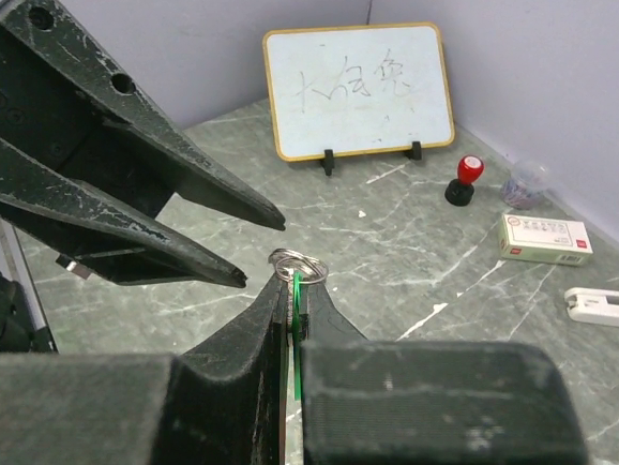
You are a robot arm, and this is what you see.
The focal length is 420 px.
**Question:** What's the distance to the spot at pixel 31,39 from the camera position (millimeters)? Return JSON.
**Answer:** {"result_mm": 147}

**Question:** depth from camera for the spot at pixel 84,165
Give it in millimeters. Return JSON.
**Answer:** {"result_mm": 178}

**Question:** Is the gap between the camera and the spot at pixel 162,213 smaller than 860 mm? Return JSON.
**Answer:** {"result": true}

**Question:** Which object lies further away from the lens, the spot at pixel 49,201 or the spot at pixel 468,274? Return JSON.
**Answer:** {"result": "spot at pixel 468,274"}

**Question:** What depth would a depth sensor at the camera report for the spot at pixel 418,5 (millimeters)? Return JSON.
**Answer:** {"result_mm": 741}

**Question:** How far apart are the spot at pixel 377,327 and the spot at pixel 84,165 in real space, point to point (millimeters)? Return JSON.
**Answer:** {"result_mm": 417}

**Question:** Distance between the spot at pixel 468,274 and the spot at pixel 418,5 please
Give it in millimeters. Return JSON.
**Answer:** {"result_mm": 493}

